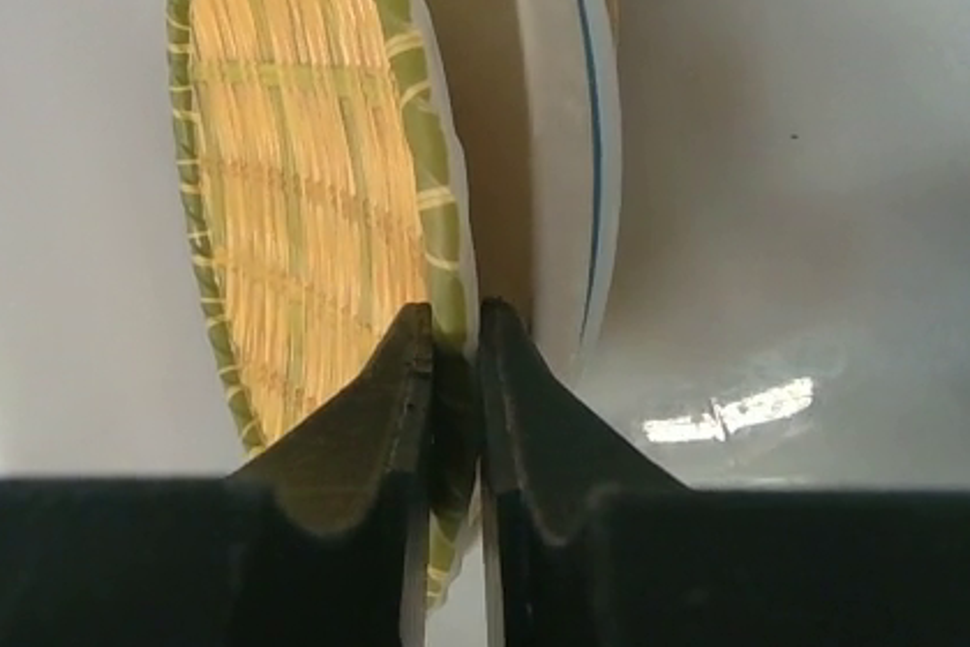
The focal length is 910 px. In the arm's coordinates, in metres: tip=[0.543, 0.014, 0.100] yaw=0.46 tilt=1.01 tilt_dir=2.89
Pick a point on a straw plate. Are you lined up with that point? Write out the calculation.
Straw plate: at (317, 149)
Spot straight below the gripper: (742, 226)
Gap right in the picture ≈ -0.065 m
Gap up in the picture ≈ 0.015 m
Picture right, in the arm's axes = (cos(yaw), sin(yaw)) = (cos(0.46), sin(0.46)) = (0.896, 0.444)
Picture up, in the arm's axes = (-sin(yaw), cos(yaw)) = (-0.444, 0.896)
Move = gap right * picture right + gap up * picture up = -0.065 * (0.896, 0.444) + 0.015 * (-0.444, 0.896) = (-0.065, -0.015) m
Target = tip + move = (0.543, 0.014) + (-0.065, -0.015) = (0.478, -0.001) m
Distance to move = sqrt((-0.065)^2 + (-0.015)^2) = 0.067 m
Lined up (within 0.02 m)? 0.067 >= 0.02, so no
